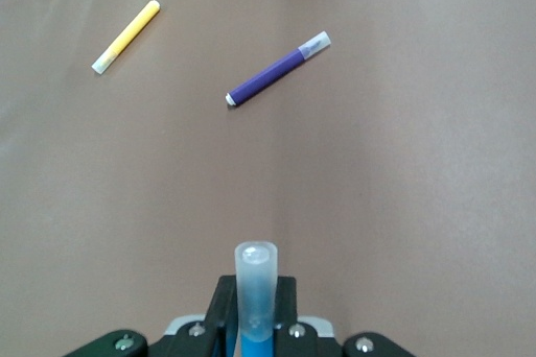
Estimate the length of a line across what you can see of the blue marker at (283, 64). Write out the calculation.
True size ≈ 13.2 cm
Endpoints: (228, 102), (327, 36)
Size in pixels = √((327 − 228)² + (102 − 36)²) = 119 px
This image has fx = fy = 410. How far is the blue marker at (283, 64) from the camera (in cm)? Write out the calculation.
Distance from the camera = focal length × true size ÷ size in pixels = 410 × 13.2 ÷ 119 = 45.5 cm
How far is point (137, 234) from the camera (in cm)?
41.1
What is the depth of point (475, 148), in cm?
34.6
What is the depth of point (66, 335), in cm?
38.1
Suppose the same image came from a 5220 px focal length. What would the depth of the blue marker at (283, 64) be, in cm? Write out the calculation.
Distance from the camera = focal length × true size ÷ size in pixels = 5220 × 13.2 ÷ 119 = 579.0 cm
